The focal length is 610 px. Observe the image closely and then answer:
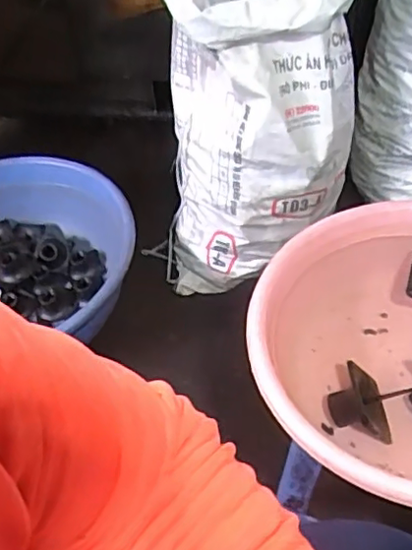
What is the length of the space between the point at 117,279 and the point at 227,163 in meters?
0.482

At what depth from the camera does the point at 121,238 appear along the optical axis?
1.560 metres

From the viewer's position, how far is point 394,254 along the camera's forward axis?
34.34 inches

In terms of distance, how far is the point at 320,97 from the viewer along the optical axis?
121.0 cm

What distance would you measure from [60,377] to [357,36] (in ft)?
4.982

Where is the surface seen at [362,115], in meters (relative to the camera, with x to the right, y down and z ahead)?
(0.380, -0.387, 1.488)

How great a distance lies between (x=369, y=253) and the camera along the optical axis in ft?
2.878

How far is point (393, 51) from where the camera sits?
1.332 m

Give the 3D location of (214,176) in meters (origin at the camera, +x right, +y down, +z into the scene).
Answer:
(0.019, -0.213, 1.324)

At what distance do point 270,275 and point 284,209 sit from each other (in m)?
0.552

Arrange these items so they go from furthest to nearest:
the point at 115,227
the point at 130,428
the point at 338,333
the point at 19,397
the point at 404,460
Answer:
the point at 115,227, the point at 338,333, the point at 404,460, the point at 130,428, the point at 19,397

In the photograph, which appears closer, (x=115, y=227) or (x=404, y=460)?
(x=404, y=460)

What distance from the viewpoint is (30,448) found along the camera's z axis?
8.78 inches

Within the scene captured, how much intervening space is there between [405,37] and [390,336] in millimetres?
757

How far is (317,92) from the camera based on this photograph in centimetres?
120.5

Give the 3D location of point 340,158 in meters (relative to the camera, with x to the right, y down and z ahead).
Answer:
(0.291, -0.251, 1.323)

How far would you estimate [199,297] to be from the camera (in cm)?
152.2

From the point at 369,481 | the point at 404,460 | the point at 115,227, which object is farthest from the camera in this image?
the point at 115,227

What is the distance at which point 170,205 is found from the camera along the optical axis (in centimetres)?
203.7

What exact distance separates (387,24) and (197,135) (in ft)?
1.558

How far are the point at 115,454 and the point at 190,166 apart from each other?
1.149 m

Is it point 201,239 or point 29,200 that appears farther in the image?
point 29,200

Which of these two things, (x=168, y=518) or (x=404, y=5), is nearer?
(x=168, y=518)
